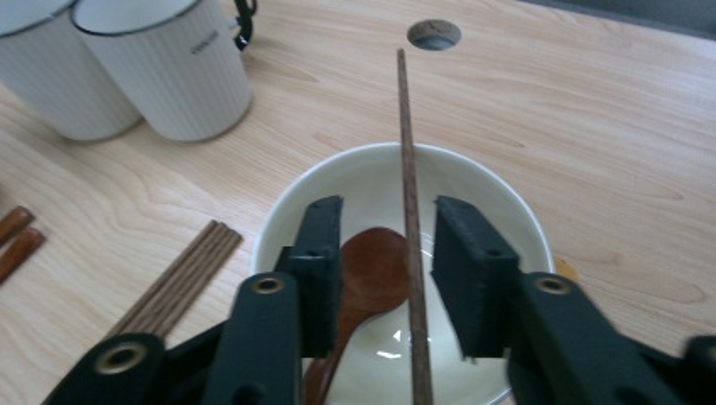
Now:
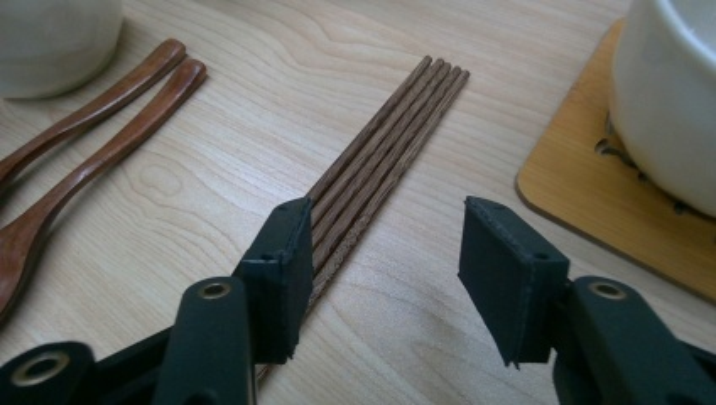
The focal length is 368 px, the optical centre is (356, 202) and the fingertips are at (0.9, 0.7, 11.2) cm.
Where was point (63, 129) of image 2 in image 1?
out of view
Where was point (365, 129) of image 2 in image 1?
[147, 292]
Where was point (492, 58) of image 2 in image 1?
[266, 217]
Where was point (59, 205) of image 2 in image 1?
out of view
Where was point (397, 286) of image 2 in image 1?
out of view
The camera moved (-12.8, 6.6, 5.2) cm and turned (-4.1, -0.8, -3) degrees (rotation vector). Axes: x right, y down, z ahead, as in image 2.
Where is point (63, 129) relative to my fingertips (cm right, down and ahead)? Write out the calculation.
Match in image 1: out of view, so can't triangulate
Depth by eye: about 17.7 cm
Right of the camera: about -14.3 cm
Down from the camera: about -3.6 cm
Offset = (right, down, depth) - fingertips = (-14.3, -3.6, 17.7) - (0.9, 0.7, 11.2) = (-15.2, -4.3, 6.5) cm
Would the fingertips close on that exact spot? no
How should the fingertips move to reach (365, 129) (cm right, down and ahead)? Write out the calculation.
Match in image 1: (147, 292)
Lens distortion: small
Corrected for the turn = (147, 292) rotated by (4.1, 0.8, 3) degrees = (153, 253)
Parallax in x = 153 - 365 = -212 px
Pixels from centre = 153 - 356 = -203 px
Depth = (focal length * move right - pixels from centre * move ahead) / parallax = (368 * (-12.8) - (-203) * 5.2) / (-212) = (-4710.4 - (-1055.6)) / (-212) = -3654.8 / (-212) = 17.2 cm
Right of the camera = (x - centre x) * depth / focal length = (365 - 356) * 17.2 / 368 = 0.4 cm
Down from the camera = (y - centre y) * depth / focal length = (129 - 202) * 17.2 / 368 = -3.4 cm
Offset = (right, down, depth) - fingertips = (0.4, -3.4, 17.2) - (0.9, 0.7, 11.2) = (-0.5, -4.1, 6.0) cm
Would the fingertips close on that exact spot? no
